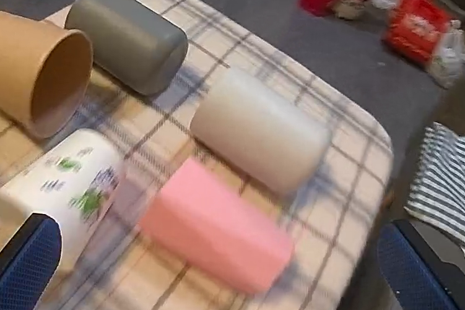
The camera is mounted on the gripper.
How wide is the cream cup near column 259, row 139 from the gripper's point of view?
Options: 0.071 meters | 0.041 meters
0.071 meters
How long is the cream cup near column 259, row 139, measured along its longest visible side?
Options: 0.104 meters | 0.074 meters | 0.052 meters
0.104 meters
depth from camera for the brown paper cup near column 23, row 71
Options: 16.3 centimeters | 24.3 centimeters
24.3 centimeters
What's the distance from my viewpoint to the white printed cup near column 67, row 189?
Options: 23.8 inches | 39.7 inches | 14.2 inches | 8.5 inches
8.5 inches
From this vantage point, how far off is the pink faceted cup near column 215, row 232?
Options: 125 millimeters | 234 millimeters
234 millimeters
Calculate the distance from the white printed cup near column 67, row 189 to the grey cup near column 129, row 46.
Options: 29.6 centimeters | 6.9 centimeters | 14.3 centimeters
14.3 centimeters
